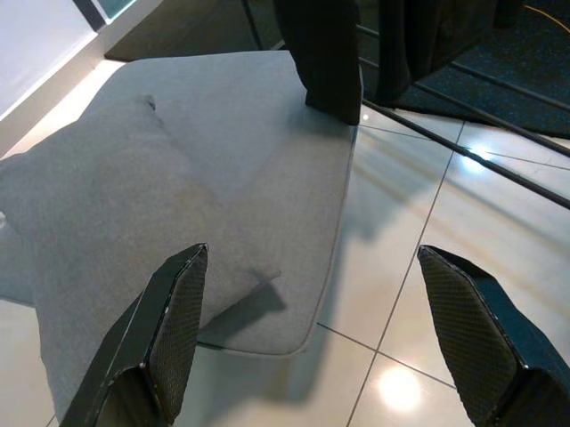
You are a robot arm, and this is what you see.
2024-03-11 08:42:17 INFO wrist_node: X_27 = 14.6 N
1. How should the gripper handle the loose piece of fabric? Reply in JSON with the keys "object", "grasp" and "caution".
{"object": "grey fabric", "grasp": "pinch a raised fold or loose edge and lift slowly", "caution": "avoid catching the surface underneath"}
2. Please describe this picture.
Two black gripper fingers are held over a piece of grey fabric on a grey padded-looking surface, with shiny pale floor tiles and dark objects around it.
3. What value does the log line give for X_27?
14.6 N
4. More than 0.3 meters between the camera and the spot at (116,204)?
Yep
5. Measure the straight-line distance from point (360,175) to the spot at (116,204). Answer in m.
0.64 meters
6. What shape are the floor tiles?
Square or rectangular
7. Does the camera see point (341,211) from a shorter distance than point (221,95)?
Yep
8. From this vantage point, how far off is point (393,26) in m?
0.43 meters
